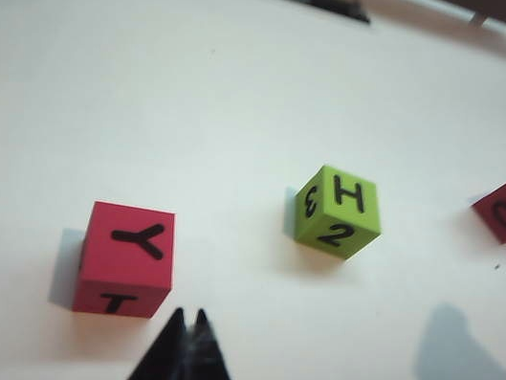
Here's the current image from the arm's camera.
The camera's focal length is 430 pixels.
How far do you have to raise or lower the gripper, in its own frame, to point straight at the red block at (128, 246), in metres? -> Down by 0.090 m
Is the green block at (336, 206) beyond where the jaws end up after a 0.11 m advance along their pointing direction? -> Yes
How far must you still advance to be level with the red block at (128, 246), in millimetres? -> About 129 mm
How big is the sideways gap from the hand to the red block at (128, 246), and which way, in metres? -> Left by 0.051 m
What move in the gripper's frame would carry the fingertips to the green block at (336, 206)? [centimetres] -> Right by 8.9 cm, then down by 12.1 cm, then forward by 21.2 cm
